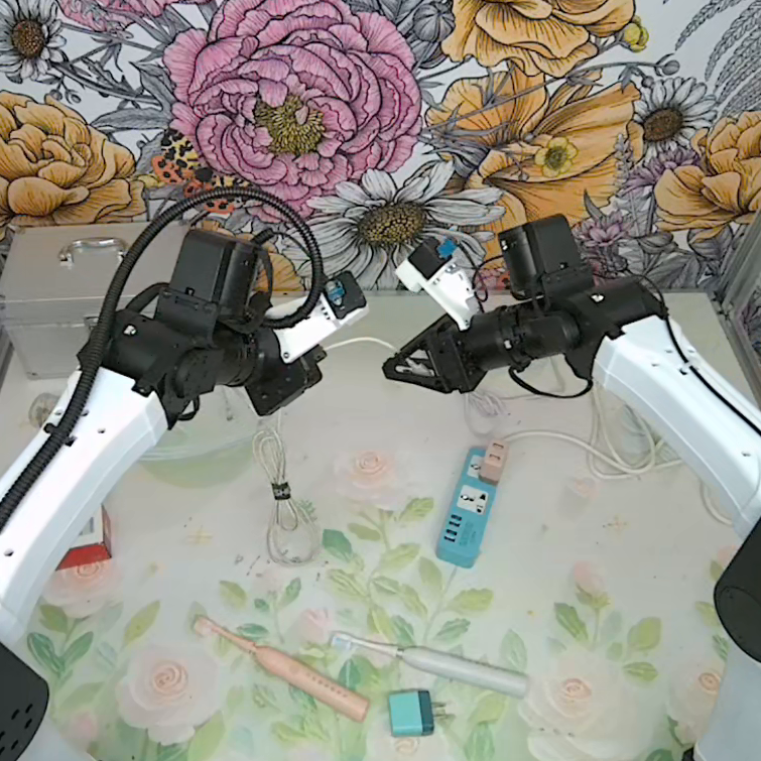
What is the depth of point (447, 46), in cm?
96.1
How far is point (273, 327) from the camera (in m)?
0.68
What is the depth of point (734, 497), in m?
0.53
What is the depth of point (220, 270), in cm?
58.8
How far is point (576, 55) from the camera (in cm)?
96.5
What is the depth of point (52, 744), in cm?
57.4
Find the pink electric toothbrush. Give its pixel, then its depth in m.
(336, 693), 0.826 m
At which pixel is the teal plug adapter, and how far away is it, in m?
(411, 712), 0.813 m
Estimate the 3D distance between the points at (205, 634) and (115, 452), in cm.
44.6
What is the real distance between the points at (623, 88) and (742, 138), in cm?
20.0
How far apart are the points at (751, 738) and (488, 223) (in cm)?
77.4
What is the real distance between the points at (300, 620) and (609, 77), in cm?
78.6
